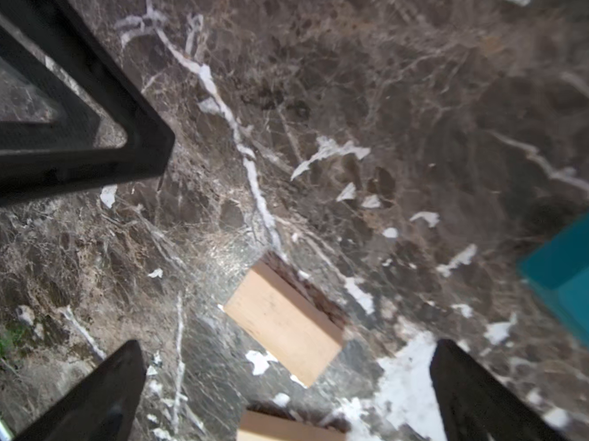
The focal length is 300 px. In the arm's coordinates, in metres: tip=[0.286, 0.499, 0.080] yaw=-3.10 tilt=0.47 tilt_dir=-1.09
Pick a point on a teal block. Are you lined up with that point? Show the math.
Teal block: at (586, 273)
Going straight down, the gripper lands at: (315, 281)
Offset right in the picture ≈ 0.105 m
Offset up in the picture ≈ 0.022 m
Picture right, in the arm's axes = (cos(yaw), sin(yaw)) = (cos(-3.10), sin(-3.10)) = (-0.999, -0.042)
Picture up, in the arm's axes = (-sin(yaw), cos(yaw)) = (0.042, -0.999)
Move = offset right × picture right + offset up × picture up = 0.105 × (-0.999, -0.042) + 0.022 × (0.042, -0.999) = (-0.104, -0.026) m
Goal = tip + move = (0.286, 0.499) + (-0.104, -0.026) = (0.182, 0.473) m
Distance to move = √((-0.104)² + (-0.026)²) = 0.107 m
Lined up (within 0.02 m)? 0.107 ≥ 0.02, so no
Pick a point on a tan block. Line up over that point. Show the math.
Tan block: at (291, 328)
Going straight down, the gripper lands at: (315, 281)
Offset right in the picture ≈ -0.011 m
Offset up in the picture ≈ -0.020 m
Picture right, in the arm's axes = (cos(yaw), sin(yaw)) = (cos(-3.10), sin(-3.10)) = (-0.999, -0.042)
Picture up, in the arm's axes = (-sin(yaw), cos(yaw)) = (0.042, -0.999)
Move = offset right × picture right + offset up × picture up = -0.011 × (-0.999, -0.042) + (-0.020) × (0.042, -0.999) = (0.010, 0.020) m
Goal = tip + move = (0.286, 0.499) + (0.010, 0.020) = (0.296, 0.519) m
Distance to move = √(0.010² + 0.020²) = 0.022 m
Lined up before moving (within 0.02 m)? 0.022 ≥ 0.02, so no
